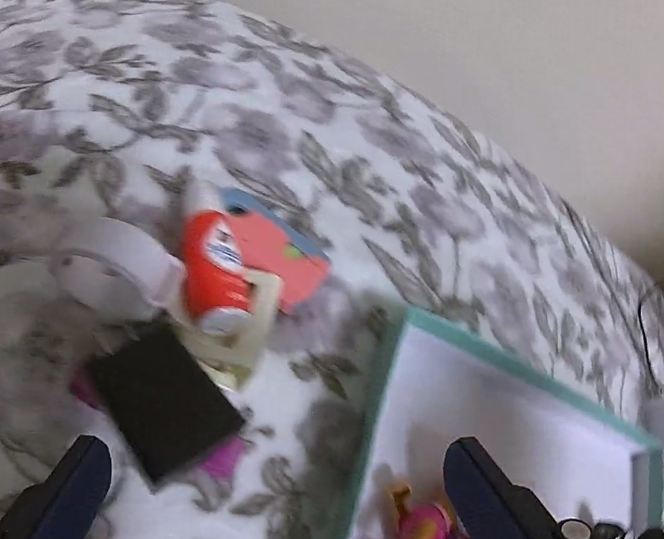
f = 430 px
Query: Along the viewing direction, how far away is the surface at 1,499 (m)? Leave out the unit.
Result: 0.118
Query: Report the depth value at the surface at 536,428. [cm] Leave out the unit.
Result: 25.3
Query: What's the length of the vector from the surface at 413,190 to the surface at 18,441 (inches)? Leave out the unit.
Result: 11.7
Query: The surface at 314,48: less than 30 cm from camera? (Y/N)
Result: N
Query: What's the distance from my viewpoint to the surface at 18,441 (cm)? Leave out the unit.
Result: 13.4
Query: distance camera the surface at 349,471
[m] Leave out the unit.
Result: 0.191
